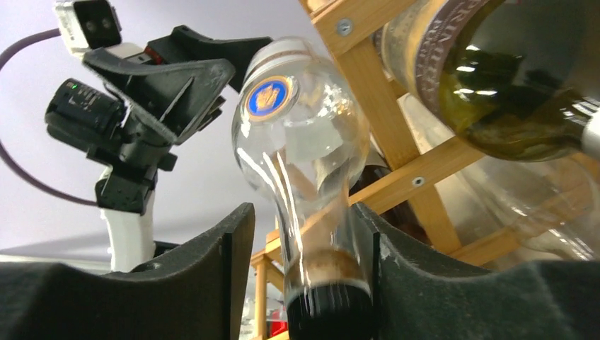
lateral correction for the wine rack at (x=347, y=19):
right
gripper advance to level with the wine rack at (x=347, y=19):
58 millimeters
